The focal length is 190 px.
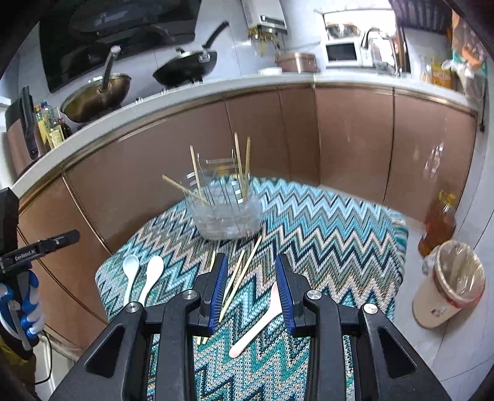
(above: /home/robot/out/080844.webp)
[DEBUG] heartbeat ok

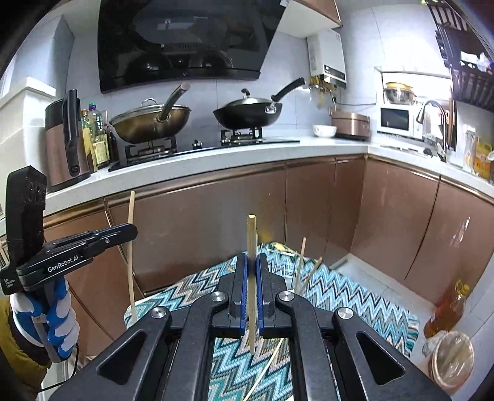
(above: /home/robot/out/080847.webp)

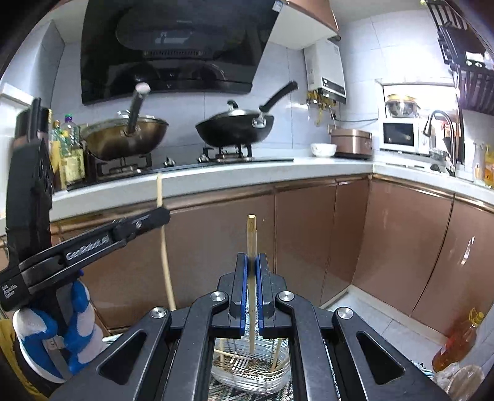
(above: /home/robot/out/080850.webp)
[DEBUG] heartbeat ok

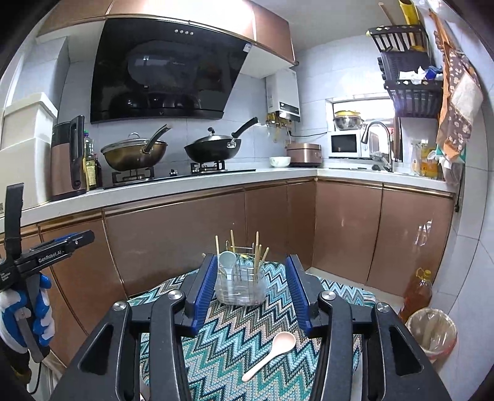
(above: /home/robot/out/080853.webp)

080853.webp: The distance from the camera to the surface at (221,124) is 1.297m.
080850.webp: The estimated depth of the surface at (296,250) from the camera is 0.619m.
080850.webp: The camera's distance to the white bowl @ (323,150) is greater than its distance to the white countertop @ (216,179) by 0.688m.
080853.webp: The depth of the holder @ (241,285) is 0.463m.
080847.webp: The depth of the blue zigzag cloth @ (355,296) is 0.422m.
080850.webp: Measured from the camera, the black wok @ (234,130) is 0.616m away.
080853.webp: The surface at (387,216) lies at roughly 0.859m from the camera.
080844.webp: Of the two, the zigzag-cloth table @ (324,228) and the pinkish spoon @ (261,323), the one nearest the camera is the pinkish spoon.
